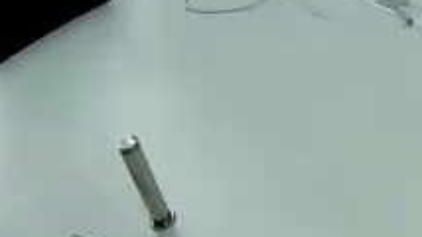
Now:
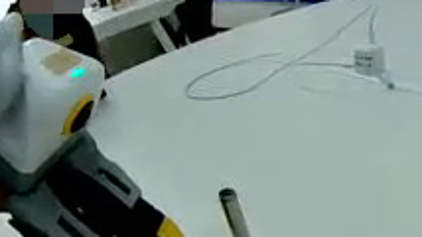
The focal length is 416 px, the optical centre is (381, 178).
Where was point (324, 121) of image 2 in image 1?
[315, 54]
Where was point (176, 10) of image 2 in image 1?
out of view
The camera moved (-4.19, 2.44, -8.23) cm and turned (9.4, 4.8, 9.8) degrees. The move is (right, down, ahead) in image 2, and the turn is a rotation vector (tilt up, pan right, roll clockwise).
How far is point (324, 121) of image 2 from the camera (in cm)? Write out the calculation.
In image 1: (315, 54)
Lens distortion: too large to triangulate
Depth by eye ≈ 45.6 cm
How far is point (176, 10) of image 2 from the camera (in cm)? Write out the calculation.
In image 1: out of view, so can't triangulate
Depth by eye ≈ 225.0 cm
